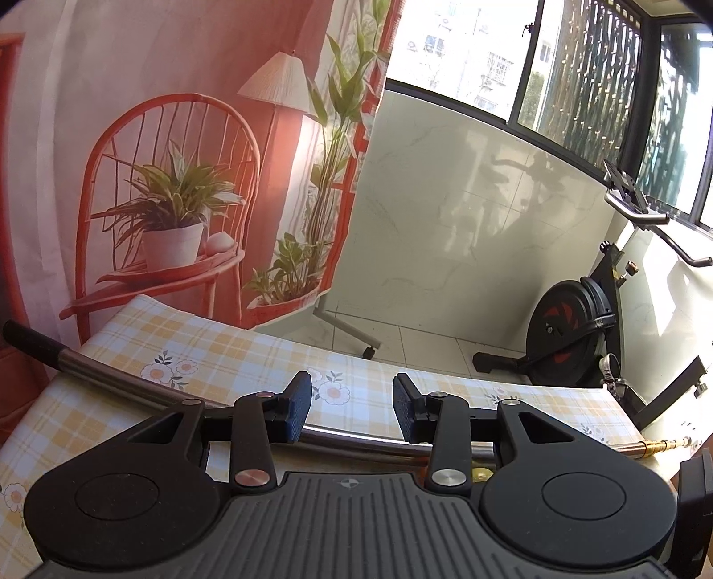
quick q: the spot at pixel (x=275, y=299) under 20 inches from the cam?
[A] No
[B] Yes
A
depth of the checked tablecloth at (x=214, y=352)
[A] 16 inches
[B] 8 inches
A
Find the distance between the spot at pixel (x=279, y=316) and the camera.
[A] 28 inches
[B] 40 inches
B
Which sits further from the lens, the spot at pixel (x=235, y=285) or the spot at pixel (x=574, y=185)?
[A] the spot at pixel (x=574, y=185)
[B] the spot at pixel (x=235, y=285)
A
